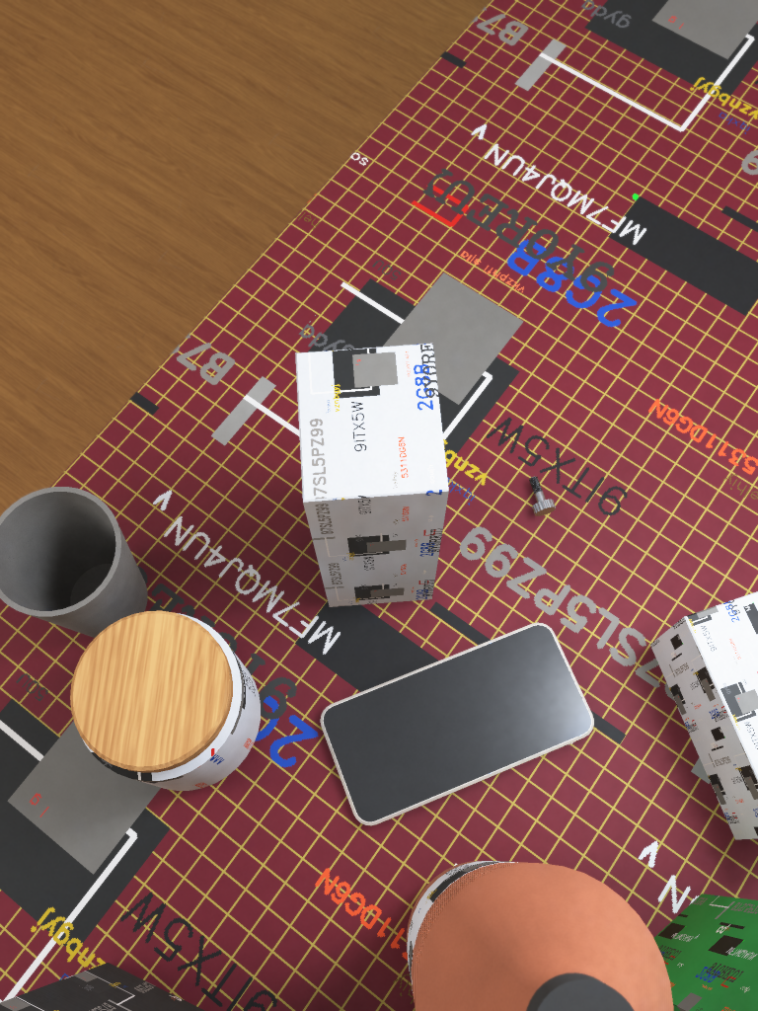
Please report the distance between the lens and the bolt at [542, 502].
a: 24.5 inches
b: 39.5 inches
a
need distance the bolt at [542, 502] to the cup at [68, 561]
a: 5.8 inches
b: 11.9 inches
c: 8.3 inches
b
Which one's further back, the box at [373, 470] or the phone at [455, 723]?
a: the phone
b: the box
a
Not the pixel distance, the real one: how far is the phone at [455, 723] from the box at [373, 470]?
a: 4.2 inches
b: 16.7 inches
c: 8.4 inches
c
